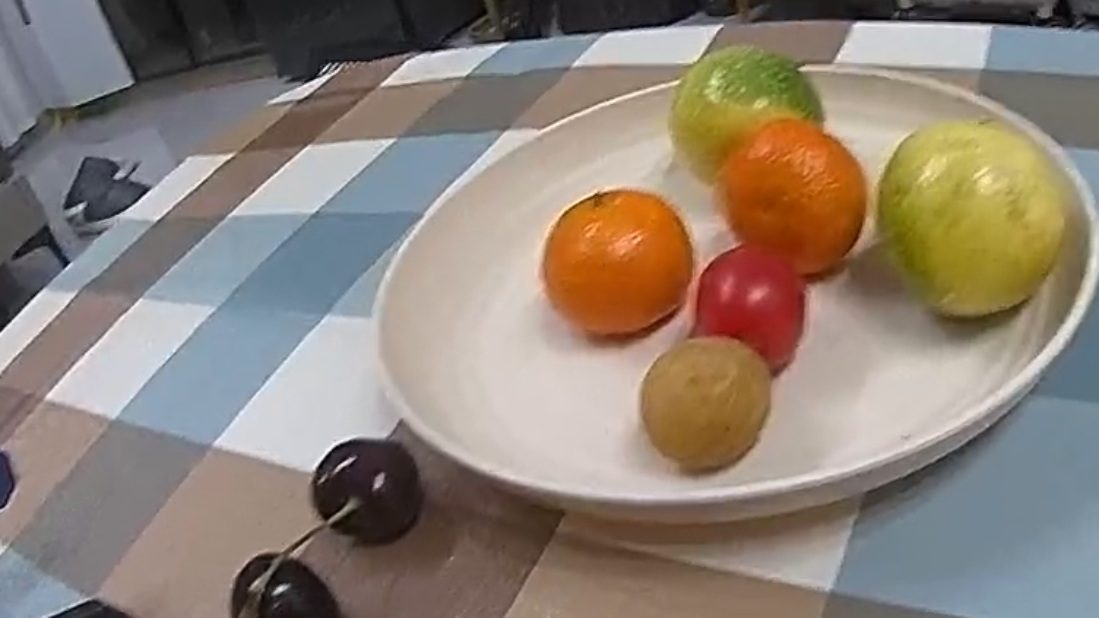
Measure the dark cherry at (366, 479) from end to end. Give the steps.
True span ~ 2.9 cm
Opposite edges: (366, 439), (366, 544)
Span in the image = 544 - 439 = 105 px
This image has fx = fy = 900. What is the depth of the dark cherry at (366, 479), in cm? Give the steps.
Depth = focal length * true span / span in the image = 900 * 2.9 / 105 = 24.9 cm
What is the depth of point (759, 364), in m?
0.22
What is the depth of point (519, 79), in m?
0.47
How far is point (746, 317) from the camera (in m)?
0.23
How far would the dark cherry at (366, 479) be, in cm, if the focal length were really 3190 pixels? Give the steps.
Depth = focal length * true span / span in the image = 3190 * 2.9 / 105 = 88.1 cm
